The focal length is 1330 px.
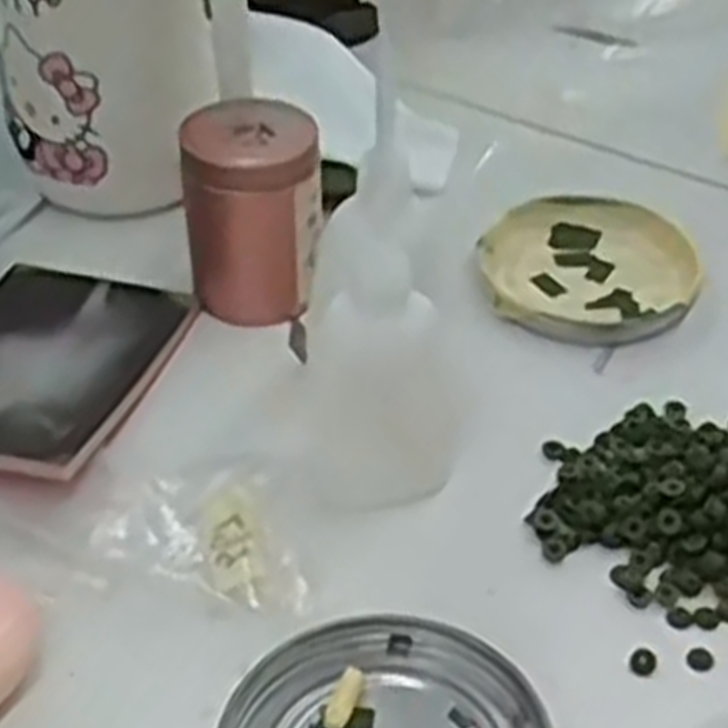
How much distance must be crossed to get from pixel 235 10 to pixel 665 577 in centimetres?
23.6

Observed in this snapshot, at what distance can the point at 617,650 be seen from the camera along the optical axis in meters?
0.351

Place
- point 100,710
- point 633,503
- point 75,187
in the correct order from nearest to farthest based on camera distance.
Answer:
point 100,710 < point 633,503 < point 75,187

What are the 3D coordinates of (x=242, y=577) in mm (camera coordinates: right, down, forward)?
(-32, 57, 358)

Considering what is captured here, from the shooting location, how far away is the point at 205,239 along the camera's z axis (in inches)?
17.64

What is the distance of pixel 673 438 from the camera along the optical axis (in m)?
0.406

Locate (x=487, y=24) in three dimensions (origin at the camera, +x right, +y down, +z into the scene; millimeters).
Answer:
(59, -162, 629)

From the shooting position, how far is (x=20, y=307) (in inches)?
18.08

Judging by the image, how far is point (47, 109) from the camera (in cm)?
47.6

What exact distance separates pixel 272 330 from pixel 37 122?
0.374 ft

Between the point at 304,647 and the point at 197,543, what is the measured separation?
1.79 inches

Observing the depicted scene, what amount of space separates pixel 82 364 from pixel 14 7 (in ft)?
0.417

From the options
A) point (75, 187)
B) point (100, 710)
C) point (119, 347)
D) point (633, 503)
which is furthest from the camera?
point (75, 187)

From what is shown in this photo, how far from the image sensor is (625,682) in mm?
344

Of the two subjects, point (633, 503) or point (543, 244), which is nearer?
point (633, 503)

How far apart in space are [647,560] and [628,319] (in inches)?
4.32

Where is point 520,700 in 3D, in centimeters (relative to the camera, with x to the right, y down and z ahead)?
(4.0, 8.5, 33.5)

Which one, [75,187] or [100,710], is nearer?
[100,710]

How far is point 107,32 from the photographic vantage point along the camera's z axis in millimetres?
452

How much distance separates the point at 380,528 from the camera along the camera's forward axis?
1.259ft

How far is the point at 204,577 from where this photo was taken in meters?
0.359

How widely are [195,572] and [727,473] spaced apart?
15.4cm

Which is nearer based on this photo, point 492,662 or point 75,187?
point 492,662
